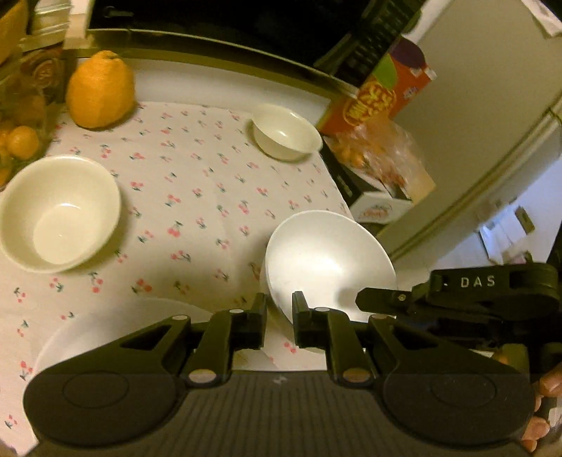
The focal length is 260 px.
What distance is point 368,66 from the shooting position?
0.34 m

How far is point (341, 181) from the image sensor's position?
0.61 meters

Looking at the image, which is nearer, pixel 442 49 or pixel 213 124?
pixel 213 124

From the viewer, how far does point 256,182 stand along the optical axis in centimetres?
31.3

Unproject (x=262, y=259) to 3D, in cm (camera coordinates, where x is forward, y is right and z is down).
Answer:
(25.4, -1.7, 2.1)

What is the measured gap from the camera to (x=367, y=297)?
0.575ft

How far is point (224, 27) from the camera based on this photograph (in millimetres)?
234

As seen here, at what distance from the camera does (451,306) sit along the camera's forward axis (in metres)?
0.12

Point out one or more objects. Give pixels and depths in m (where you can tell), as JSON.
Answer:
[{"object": "white worktop", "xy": [211, 84], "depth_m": 0.344}, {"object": "cherry-print cloth", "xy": [197, 197], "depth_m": 0.259}, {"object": "smooth white round bowl", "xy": [330, 260], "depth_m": 0.216}, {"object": "wide cream ceramic bowl", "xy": [60, 214], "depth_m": 0.172}, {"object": "flat white plate", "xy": [105, 327]}, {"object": "large orange citrus fruit", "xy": [100, 91], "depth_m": 0.197}]

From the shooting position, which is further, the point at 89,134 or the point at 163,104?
the point at 163,104

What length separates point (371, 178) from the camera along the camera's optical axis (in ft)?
2.06

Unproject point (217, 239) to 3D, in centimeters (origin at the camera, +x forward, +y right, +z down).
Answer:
(24.2, -5.8, 0.2)

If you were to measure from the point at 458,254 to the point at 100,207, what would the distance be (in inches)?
64.18

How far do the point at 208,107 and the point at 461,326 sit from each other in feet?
1.38

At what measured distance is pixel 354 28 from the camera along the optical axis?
26.5 centimetres

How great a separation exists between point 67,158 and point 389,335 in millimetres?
255

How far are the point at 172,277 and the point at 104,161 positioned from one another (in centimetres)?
15.3

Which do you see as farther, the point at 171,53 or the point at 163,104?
the point at 163,104
